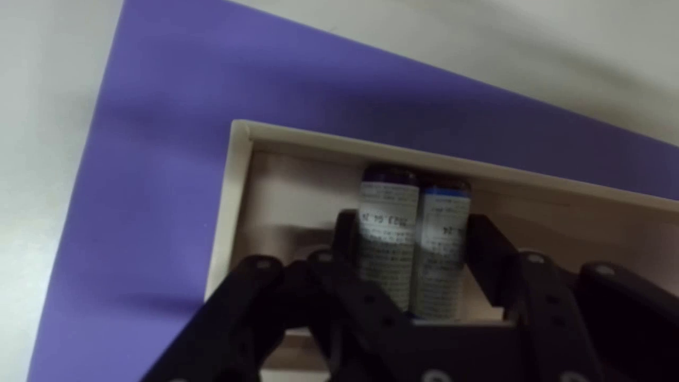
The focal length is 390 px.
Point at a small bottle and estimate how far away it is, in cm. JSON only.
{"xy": [390, 190], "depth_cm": 14.7}
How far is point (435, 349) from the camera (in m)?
0.08
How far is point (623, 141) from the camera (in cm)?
21.2
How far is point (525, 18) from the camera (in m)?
0.20
